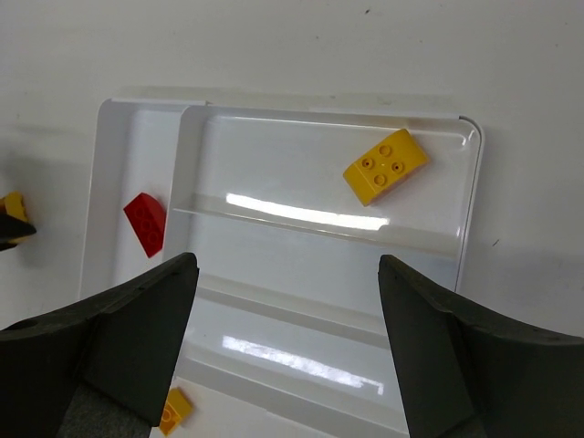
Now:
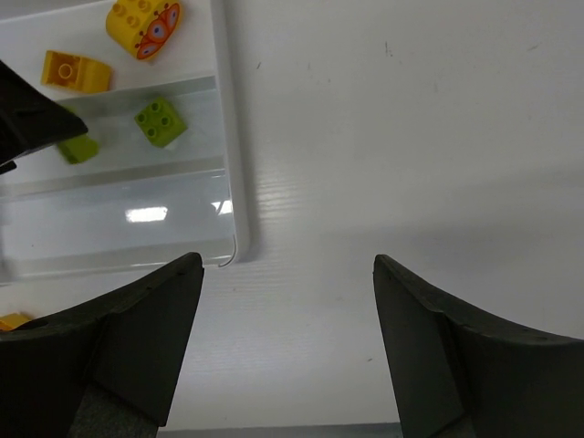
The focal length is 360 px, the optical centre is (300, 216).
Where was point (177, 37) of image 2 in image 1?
[409, 184]
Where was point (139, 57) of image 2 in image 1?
[368, 204]
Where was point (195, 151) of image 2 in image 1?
hidden
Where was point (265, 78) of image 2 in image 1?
[501, 258]
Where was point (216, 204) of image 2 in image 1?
hidden
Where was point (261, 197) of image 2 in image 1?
hidden
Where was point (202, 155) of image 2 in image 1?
hidden
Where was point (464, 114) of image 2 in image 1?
out of view
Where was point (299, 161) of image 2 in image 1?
hidden
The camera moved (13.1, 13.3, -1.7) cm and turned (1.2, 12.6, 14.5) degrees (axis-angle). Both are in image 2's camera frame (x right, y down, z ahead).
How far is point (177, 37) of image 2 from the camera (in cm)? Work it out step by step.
Same point in image 1: (409, 184)
Lens distortion: small
With the camera's turn undone = (409, 184) rotated by (-1.2, -12.6, -14.5) degrees = (317, 177)
Disparity in x = 317 - 177 = 140 px
Pixels from centre = 317 - 300 = 17 px
Depth = (focal length * move right - pixels from centre * move ahead) / disparity = (360 * 13.1 - 17 * (-1.7)) / 140 = (4716 - (-28.9)) / 140 = 4744.9 / 140 = 33.9 cm
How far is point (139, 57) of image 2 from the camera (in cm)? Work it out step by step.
Same point in image 1: (368, 204)
Lens distortion: small
With the camera's turn undone = (368, 204) rotated by (-1.2, -12.6, -14.5) degrees = (285, 205)
Disparity in y = 205 - 57 = 148 px
Pixels from centre = 205 - 216 = -11 px
Depth = (focal length * move down - pixels from centre * move ahead) / disparity = (360 * 13.3 - (-11) * (-1.7)) / 148 = (4788 - 18.7) / 148 = 4769.3 / 148 = 32.2 cm
